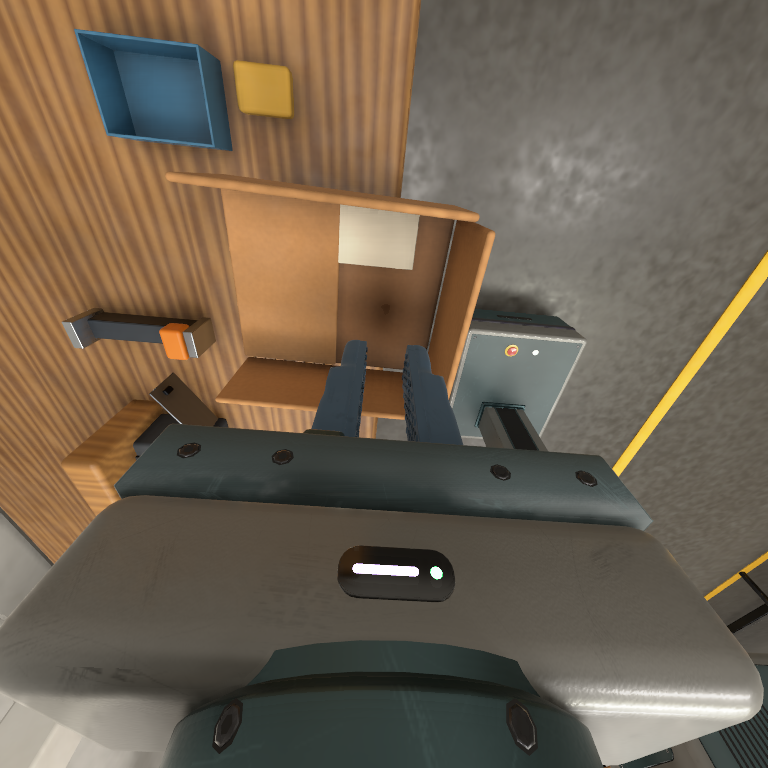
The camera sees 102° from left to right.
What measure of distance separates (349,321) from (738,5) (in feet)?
4.838

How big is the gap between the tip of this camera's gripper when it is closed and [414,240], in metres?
0.192

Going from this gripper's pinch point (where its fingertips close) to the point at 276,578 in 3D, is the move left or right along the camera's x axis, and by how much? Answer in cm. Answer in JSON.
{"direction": "left", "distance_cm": 1.7}

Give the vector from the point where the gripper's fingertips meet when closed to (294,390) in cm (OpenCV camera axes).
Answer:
(-9.6, 2.0, 16.8)

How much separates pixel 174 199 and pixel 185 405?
35.8cm

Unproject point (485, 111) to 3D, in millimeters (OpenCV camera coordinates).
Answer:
(317, -851, 967)

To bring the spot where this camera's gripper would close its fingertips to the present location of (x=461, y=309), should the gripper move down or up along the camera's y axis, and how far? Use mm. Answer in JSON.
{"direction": "up", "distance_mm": 47}

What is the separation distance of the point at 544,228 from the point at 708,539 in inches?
105.10

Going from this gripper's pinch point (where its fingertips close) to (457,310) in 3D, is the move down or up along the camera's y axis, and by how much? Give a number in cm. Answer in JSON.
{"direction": "up", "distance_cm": 4.9}

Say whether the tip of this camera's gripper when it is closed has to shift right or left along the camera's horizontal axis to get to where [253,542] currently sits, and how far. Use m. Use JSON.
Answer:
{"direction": "left", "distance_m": 0.023}

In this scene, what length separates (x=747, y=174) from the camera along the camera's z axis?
1.051 meters

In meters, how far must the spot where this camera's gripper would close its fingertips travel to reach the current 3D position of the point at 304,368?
0.228

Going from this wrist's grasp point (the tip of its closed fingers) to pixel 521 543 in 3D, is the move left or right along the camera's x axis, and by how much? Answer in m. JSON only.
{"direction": "right", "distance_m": 0.025}

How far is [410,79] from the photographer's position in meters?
0.397

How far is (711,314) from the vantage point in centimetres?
132.0

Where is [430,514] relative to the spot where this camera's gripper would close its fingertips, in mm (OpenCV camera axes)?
(9, 39, -101)

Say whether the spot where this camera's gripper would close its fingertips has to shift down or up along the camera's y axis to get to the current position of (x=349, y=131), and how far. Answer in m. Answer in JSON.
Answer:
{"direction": "up", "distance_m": 0.328}

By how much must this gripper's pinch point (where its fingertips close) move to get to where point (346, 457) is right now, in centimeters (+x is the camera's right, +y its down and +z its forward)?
(-0.9, 3.0, -9.1)

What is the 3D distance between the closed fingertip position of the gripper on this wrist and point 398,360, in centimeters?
22.1

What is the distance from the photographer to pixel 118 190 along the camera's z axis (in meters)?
0.457
